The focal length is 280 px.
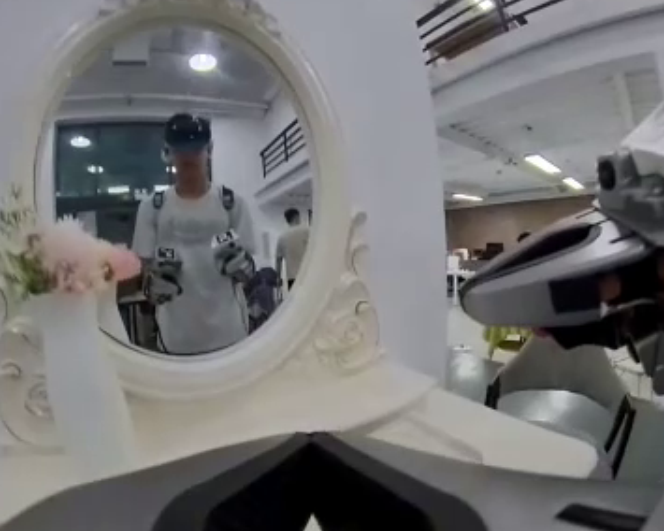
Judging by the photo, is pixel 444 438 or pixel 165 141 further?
pixel 165 141

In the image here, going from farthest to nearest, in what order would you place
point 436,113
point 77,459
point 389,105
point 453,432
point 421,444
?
1. point 436,113
2. point 389,105
3. point 453,432
4. point 421,444
5. point 77,459

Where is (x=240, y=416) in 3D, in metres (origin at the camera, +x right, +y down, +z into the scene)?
(-0.141, 0.237, 0.390)

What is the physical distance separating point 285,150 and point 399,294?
382mm

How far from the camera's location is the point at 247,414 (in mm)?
397

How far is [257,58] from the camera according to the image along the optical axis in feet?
1.468

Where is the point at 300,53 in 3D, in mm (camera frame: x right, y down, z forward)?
(-47, -381, 445)

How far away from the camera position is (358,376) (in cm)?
52.8

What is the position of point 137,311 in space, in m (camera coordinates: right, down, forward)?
(-0.316, 0.071, 0.391)

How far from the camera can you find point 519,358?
95.3 centimetres

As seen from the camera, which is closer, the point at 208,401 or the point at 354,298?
the point at 208,401

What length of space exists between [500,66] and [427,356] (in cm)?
253.4

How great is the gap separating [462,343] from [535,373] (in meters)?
2.625

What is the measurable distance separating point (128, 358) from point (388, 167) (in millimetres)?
603

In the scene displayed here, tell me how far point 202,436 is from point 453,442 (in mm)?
353

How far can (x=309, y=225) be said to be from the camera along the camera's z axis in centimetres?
51.0

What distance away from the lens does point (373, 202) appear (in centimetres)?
57.6

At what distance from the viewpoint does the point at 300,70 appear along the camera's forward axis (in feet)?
1.470

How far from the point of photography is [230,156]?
17.71 inches

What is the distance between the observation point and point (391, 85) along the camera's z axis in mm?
638

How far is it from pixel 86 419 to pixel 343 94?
0.673 meters

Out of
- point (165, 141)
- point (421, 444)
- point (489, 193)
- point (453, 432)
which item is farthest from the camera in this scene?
point (489, 193)

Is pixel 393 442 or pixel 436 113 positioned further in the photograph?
pixel 436 113
